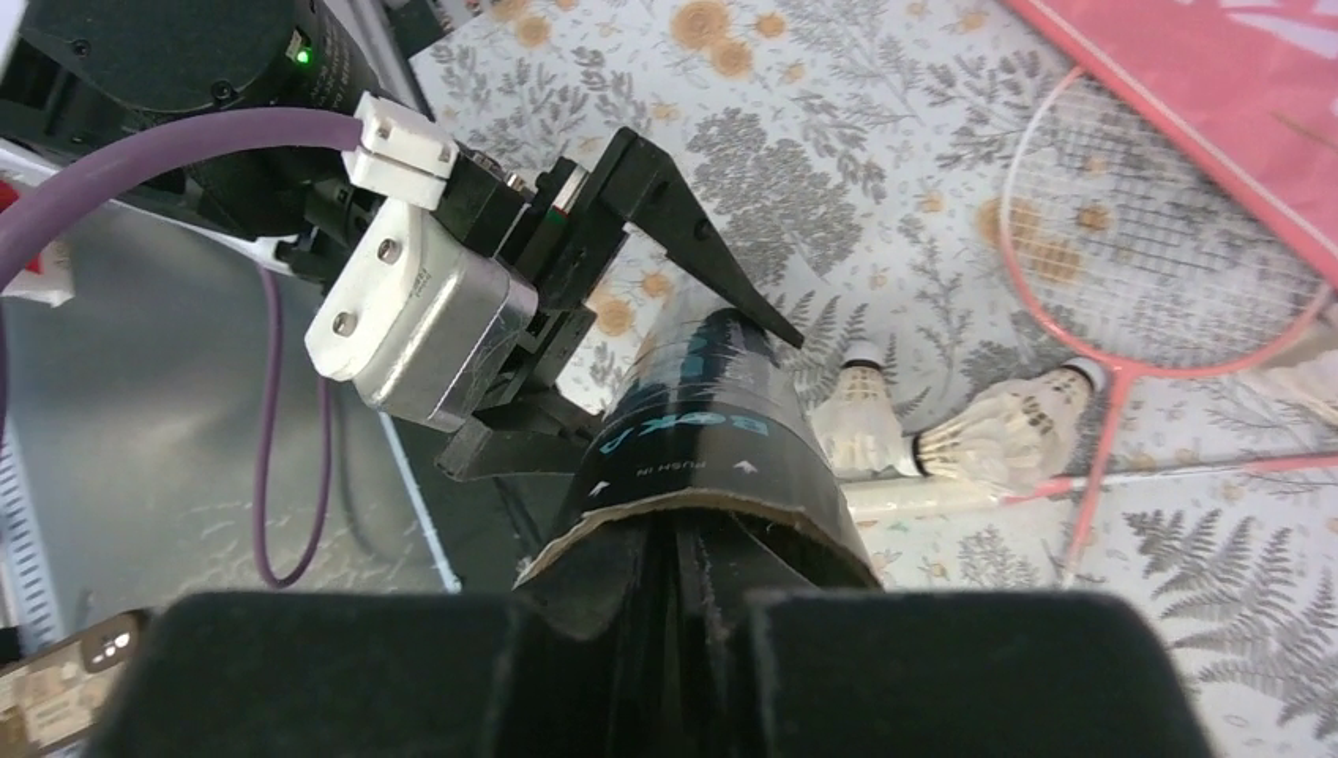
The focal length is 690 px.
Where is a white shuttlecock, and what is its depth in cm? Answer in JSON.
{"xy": [1001, 449], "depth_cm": 40.1}
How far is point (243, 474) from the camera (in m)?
0.557
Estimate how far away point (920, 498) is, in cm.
43.4
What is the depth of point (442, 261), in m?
0.147
